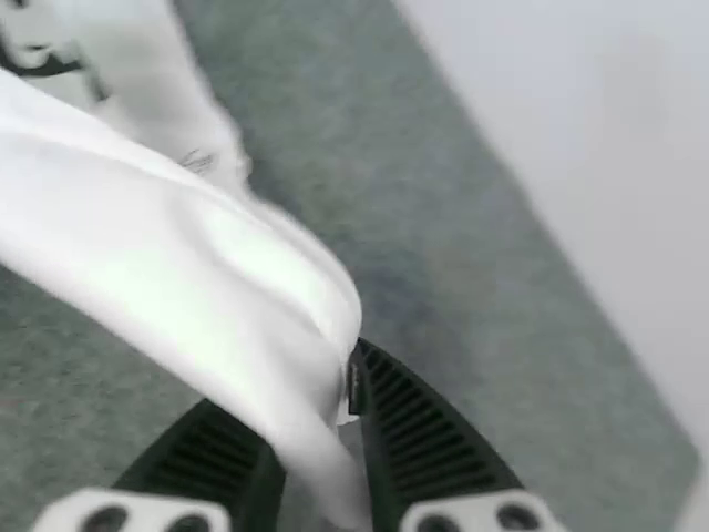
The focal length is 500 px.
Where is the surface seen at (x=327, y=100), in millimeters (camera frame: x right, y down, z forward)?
(-25, -113, 341)

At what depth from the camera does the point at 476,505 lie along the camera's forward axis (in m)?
0.075

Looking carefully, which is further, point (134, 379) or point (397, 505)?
point (134, 379)

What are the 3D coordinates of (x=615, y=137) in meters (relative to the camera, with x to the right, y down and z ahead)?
(0.178, -0.091, 0.357)

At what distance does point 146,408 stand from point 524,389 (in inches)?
11.06

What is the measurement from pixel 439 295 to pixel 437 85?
0.521 ft

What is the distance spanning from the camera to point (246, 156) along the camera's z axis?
316mm

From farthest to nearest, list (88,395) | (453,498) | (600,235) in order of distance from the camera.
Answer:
(600,235) > (88,395) > (453,498)

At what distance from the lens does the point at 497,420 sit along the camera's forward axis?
39.2cm

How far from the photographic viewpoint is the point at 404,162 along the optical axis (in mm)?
366

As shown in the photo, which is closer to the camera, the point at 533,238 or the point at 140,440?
the point at 140,440

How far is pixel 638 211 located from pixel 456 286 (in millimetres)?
152

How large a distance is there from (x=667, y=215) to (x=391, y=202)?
0.210 metres

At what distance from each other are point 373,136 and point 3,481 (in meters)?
0.297

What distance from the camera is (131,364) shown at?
11.19 inches

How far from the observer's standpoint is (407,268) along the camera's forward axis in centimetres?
36.3

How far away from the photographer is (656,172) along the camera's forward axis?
1.178ft

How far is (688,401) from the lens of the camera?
0.475 meters

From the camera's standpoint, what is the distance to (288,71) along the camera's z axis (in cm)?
33.0

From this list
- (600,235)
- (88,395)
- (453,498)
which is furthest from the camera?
(600,235)

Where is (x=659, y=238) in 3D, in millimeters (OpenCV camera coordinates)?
(231, -22, 393)

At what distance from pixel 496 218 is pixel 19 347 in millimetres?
329

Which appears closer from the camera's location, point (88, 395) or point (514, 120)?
point (88, 395)
